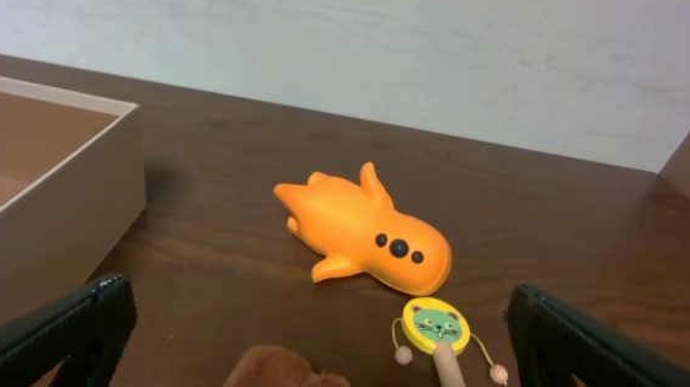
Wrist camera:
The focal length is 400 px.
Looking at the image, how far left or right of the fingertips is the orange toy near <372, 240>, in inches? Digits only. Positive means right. +1.6
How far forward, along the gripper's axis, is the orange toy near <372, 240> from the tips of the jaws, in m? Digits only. 0.180
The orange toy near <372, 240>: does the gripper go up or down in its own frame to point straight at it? down
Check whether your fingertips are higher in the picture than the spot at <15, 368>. yes
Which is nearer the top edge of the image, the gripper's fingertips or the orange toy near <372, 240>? the orange toy near <372, 240>
